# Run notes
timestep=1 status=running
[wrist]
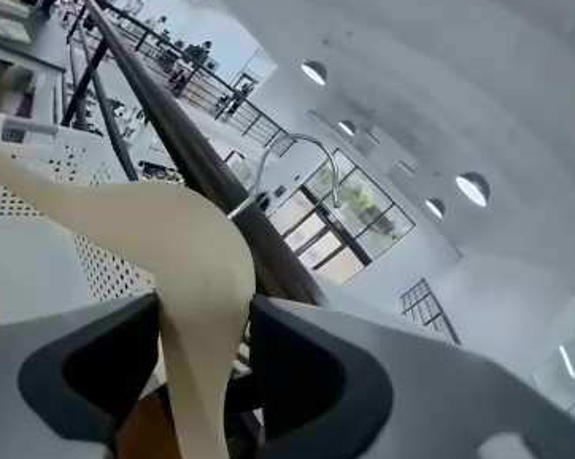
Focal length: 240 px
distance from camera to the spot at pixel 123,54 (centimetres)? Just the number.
54.4
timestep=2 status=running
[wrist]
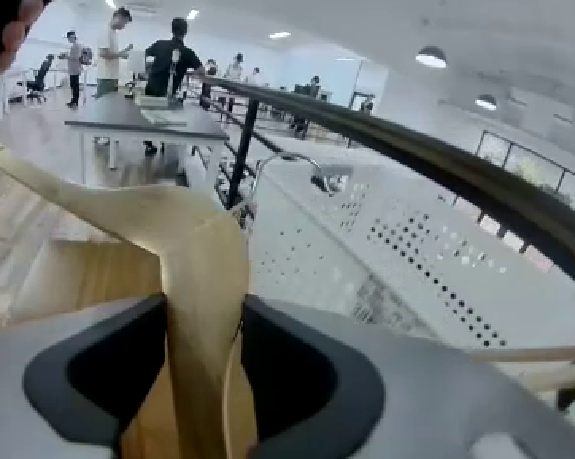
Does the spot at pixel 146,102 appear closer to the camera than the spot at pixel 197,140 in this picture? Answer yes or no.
No
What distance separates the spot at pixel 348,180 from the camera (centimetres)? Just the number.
36.6
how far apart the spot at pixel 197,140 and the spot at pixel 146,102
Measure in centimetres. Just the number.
67.1
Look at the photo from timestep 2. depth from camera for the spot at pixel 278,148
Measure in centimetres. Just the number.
100.3
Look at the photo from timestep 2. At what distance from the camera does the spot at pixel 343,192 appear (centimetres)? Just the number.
37.1
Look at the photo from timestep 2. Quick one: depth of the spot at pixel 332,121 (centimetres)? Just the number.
68.2
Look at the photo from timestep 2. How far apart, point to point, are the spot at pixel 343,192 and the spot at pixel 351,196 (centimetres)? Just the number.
2.2
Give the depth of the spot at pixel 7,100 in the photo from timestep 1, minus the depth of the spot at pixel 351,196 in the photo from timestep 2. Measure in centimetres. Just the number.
46.4
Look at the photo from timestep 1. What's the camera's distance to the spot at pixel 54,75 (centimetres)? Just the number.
57.7
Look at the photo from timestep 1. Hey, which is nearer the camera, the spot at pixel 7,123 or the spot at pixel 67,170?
spot at pixel 7,123
